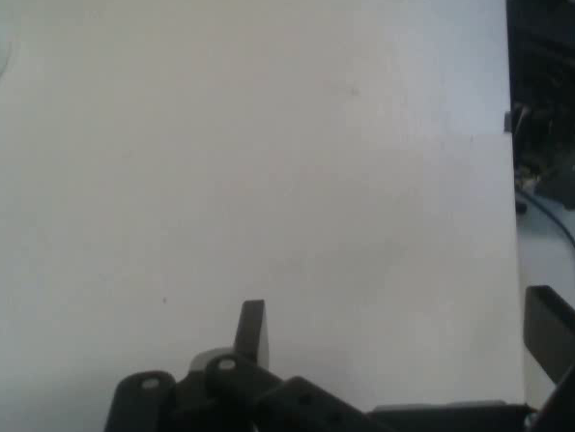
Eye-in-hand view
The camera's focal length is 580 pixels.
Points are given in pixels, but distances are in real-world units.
the spot at pixel (243,131) → the spot at pixel (42,167) length	125 mm
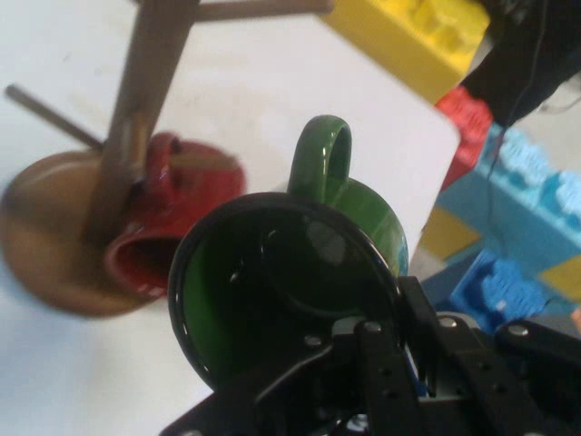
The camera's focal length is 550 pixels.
the spot at pixel (487,266) → the spot at pixel (431,248) length	380 mm
